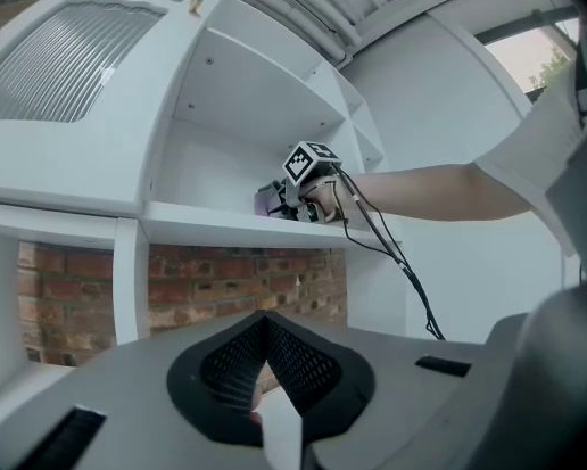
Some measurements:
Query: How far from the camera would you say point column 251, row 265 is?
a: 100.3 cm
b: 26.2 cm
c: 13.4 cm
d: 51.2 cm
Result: d: 51.2 cm
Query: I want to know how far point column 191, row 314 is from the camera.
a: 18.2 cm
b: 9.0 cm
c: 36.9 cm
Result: c: 36.9 cm
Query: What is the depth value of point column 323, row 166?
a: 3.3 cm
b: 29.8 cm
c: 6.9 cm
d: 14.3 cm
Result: b: 29.8 cm
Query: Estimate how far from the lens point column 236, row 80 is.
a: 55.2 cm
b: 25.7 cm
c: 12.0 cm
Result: b: 25.7 cm
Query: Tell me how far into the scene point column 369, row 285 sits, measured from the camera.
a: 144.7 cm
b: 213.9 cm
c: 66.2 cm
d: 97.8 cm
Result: c: 66.2 cm
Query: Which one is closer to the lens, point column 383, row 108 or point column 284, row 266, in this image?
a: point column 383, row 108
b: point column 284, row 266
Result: b: point column 284, row 266
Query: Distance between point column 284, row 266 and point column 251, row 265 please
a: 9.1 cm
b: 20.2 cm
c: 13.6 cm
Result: c: 13.6 cm
